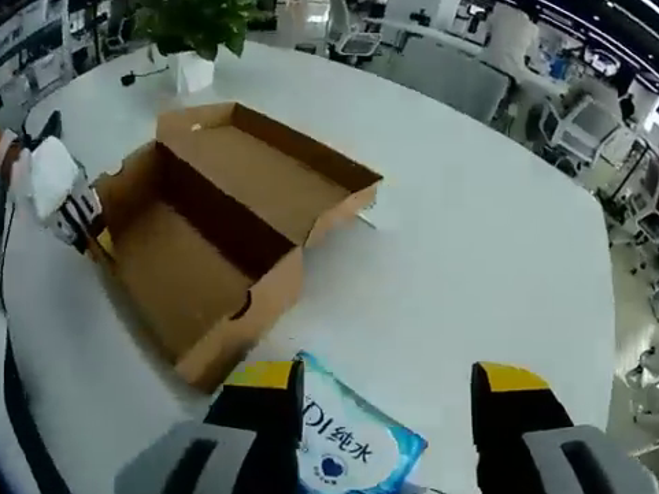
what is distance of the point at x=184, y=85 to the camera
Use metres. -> 0.633
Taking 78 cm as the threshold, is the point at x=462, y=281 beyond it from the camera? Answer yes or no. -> no
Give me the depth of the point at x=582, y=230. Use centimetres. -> 49.7
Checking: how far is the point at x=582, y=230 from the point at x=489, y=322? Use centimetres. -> 44.8
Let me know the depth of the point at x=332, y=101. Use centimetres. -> 66.5
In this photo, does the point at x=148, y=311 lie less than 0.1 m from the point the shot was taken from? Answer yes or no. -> no
